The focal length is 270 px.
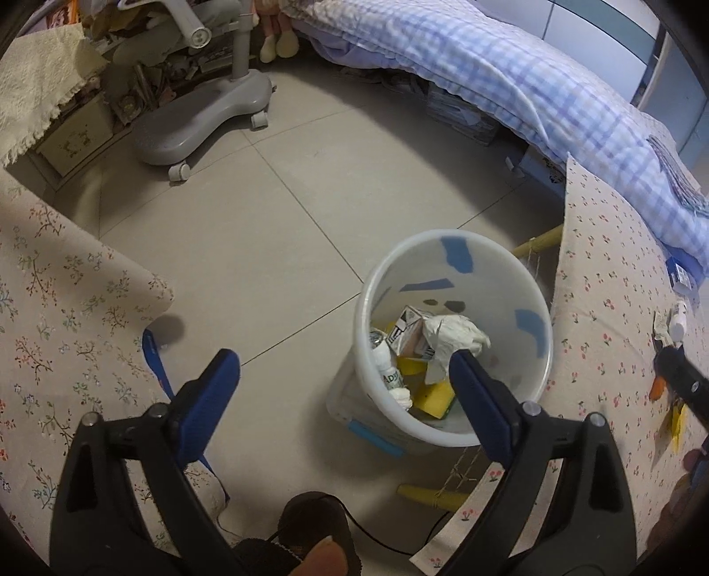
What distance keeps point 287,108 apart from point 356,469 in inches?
42.66

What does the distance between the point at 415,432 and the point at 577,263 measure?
9.87 inches

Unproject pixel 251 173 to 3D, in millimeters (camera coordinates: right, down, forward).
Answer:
(-252, -289, 682)

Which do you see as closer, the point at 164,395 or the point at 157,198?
the point at 164,395

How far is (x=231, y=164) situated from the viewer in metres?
0.703

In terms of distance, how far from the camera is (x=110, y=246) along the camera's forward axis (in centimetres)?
57.8

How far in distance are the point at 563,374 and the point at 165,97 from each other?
1574mm

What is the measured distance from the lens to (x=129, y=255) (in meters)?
0.565

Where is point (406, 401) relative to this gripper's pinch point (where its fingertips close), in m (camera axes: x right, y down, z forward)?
(0.068, 0.097, 0.138)

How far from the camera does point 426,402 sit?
258 mm

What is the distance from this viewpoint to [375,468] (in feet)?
1.295

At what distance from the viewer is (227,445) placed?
40.0 cm

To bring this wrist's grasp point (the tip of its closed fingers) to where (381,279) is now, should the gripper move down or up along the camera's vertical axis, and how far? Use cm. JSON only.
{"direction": "up", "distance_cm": 3.5}

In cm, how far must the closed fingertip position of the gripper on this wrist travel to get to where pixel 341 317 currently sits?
38.7

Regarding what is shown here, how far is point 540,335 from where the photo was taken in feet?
0.657

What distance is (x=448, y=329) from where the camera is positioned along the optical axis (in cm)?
23.0

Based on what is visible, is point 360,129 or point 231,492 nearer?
point 231,492

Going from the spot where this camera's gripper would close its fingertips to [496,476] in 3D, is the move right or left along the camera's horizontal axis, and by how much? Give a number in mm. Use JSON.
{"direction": "right", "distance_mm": 123}

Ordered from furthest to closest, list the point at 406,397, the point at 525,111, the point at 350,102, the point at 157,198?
the point at 350,102
the point at 157,198
the point at 525,111
the point at 406,397

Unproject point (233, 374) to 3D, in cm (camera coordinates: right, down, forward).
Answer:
(-4.5, 3.9, 10.0)

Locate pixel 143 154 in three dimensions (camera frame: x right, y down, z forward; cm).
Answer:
(-64.1, -39.9, 63.3)

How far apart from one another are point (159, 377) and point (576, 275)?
0.663 m

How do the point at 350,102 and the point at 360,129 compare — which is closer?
the point at 360,129

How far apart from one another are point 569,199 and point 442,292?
0.773 ft

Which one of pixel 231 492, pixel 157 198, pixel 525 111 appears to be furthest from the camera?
pixel 157 198

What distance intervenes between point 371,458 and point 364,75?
1.310 metres

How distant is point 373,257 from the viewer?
57.5 cm
